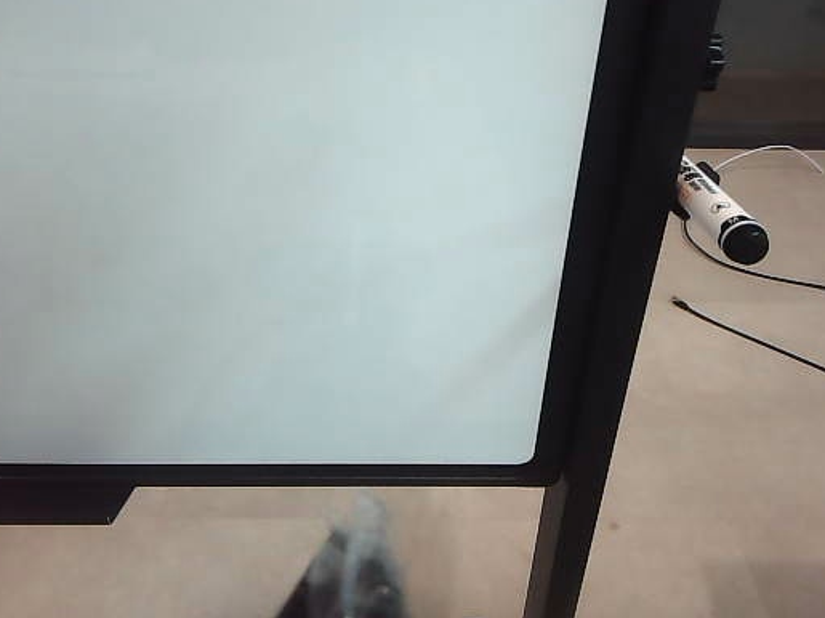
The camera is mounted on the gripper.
Operator: lateral offset of the pen located at (723, 213) from the gripper fingers (cm)?
Robot: right: 11.4
Operator: Determine if the end effector, advanced 11cm along its pointing direction, would still be short of the pen located at (723, 213).
Robot: yes
